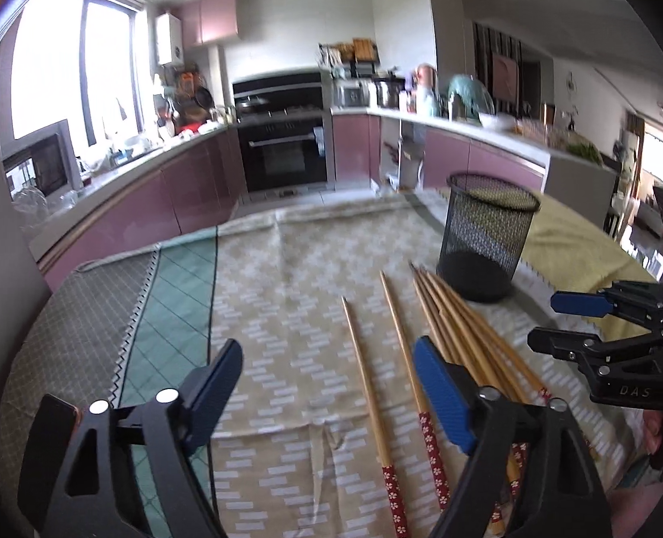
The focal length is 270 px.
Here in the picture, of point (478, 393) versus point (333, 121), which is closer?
point (478, 393)

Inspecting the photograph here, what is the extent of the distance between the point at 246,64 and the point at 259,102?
1.983 feet

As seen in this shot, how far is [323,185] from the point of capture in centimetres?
246.0

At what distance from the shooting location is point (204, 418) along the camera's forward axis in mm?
68

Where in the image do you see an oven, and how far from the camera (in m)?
[283,155], 2.226 m

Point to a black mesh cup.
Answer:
(486,237)

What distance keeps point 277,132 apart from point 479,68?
9.145 feet

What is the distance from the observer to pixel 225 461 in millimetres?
124

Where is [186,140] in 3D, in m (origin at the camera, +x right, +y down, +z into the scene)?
(-0.784, -0.698, 1.161)

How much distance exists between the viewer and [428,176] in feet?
4.501

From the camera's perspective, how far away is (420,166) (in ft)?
5.102

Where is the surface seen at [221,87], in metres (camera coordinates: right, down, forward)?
(-1.123, -1.862, 2.088)

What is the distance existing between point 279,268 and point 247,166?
226.0 centimetres

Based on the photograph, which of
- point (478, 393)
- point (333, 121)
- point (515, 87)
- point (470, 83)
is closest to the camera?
point (478, 393)

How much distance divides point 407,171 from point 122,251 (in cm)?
170.8

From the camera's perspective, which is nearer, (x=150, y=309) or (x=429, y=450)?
(x=429, y=450)

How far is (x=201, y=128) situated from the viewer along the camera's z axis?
6.087ft

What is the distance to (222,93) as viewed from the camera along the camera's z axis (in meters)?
2.132

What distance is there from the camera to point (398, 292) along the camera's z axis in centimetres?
24.6
